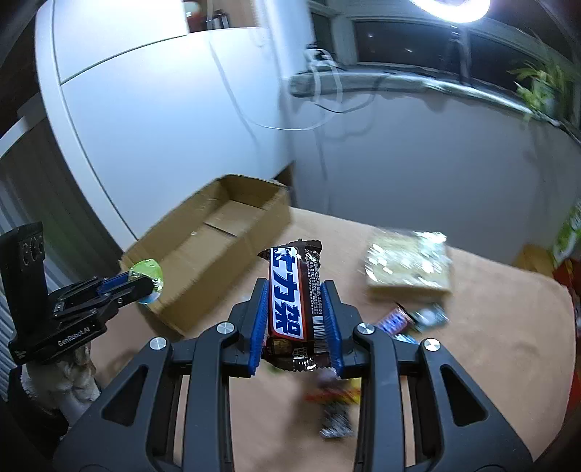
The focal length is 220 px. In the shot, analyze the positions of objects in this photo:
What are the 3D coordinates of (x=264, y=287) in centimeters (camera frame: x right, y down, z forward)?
(-1.3, 2.8, 10.6)

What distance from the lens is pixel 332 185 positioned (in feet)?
2.696

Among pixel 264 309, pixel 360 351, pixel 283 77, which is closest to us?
pixel 360 351

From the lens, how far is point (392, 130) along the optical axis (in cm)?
56.6

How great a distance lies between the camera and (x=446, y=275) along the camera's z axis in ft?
0.692

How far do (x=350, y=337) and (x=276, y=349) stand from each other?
1.51 inches

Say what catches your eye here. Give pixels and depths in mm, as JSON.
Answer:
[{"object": "blue-and-white label", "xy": [292, 301], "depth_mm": 105}]

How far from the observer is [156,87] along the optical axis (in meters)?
0.328

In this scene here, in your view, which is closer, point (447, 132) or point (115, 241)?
point (115, 241)

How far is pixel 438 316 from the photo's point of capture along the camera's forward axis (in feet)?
0.665

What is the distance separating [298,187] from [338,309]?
2.820ft

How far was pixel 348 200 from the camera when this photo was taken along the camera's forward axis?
0.825 m

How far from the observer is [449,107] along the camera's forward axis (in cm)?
42.1

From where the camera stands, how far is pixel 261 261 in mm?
318

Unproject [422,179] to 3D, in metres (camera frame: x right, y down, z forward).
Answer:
(0.408, -0.158, 0.601)

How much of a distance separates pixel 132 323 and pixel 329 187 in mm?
761

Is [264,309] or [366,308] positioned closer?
[264,309]

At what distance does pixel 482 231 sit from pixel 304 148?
2.333 feet
